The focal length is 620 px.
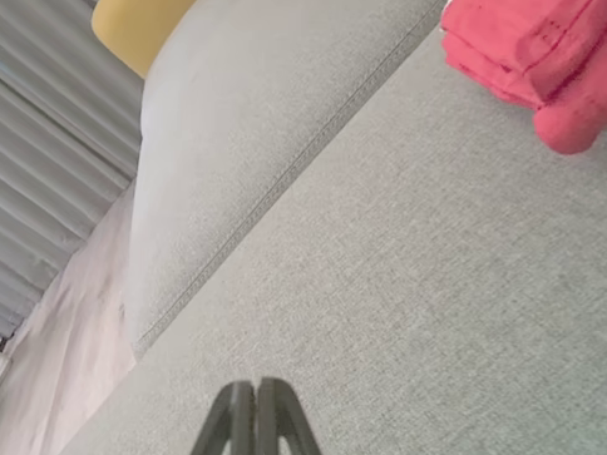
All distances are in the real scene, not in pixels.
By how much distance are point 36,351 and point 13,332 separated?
1.30m

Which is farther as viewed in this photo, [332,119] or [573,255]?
[332,119]

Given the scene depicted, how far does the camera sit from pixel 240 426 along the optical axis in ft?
0.28

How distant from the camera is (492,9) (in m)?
0.25

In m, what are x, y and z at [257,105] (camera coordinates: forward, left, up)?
(0.720, 0.052, 0.131)

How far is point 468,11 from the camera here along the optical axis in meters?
0.28

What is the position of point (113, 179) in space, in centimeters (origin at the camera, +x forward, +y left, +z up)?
(384.5, 117.1, 29.1)

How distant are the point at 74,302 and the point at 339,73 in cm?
262.5

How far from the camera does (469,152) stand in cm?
28.9

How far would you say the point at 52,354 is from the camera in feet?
8.69

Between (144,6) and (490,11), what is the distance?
2720mm

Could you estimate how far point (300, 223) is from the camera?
380 mm

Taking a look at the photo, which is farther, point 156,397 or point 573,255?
point 156,397

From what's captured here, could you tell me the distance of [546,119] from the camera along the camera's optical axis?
210 mm

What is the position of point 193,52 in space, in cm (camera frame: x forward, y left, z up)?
(156.6, 26.6, 41.2)

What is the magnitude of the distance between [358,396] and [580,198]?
0.10m

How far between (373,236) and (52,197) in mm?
3855

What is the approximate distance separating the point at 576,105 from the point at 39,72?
3.81m

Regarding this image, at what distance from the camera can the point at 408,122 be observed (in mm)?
360

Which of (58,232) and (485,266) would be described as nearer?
(485,266)

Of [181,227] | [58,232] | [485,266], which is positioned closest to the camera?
[485,266]

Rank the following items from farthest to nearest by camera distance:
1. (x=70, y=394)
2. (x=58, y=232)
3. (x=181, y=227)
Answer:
(x=58, y=232) → (x=70, y=394) → (x=181, y=227)

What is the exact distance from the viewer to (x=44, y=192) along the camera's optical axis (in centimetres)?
378.8
